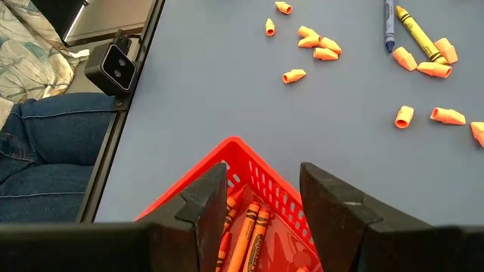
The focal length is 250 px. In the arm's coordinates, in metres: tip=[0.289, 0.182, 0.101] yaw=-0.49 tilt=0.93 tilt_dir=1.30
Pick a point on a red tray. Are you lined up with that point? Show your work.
Red tray: pixel (261, 185)
Where the gripper would land if lowered straight down: (287, 215)
Gap right in the image ≈ -0.017 m
Gap up in the image ≈ 0.024 m
Image right, in the arm's axes = (cos(yaw), sin(yaw)) = (cos(-0.49), sin(-0.49)) = (0.882, -0.471)
Image up, in the arm's axes = (-sin(yaw), cos(yaw)) = (0.471, 0.882)
Move = gap right · image right + gap up · image up = -0.017 · (0.882, -0.471) + 0.024 · (0.471, 0.882) = (-0.004, 0.029) m
New position = tip + move = (0.289, 0.182) + (-0.004, 0.029) = (0.285, 0.211) m
Length of the move = √((-0.004)² + 0.029²) = 0.029 m
Lined up (within 0.02 m)? 0.029 ≥ 0.02, so no
